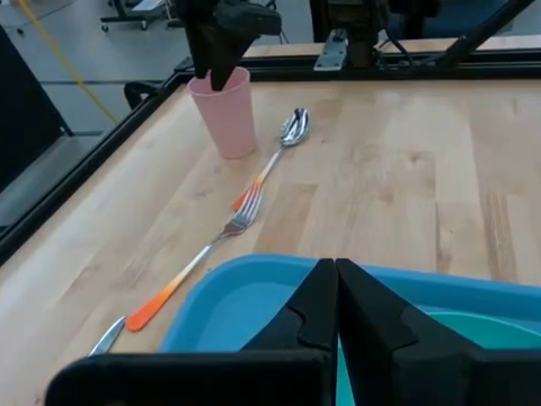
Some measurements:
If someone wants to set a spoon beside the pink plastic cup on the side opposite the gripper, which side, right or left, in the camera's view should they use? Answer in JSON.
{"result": "left"}
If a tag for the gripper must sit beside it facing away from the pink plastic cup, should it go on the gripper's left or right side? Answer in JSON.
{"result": "right"}
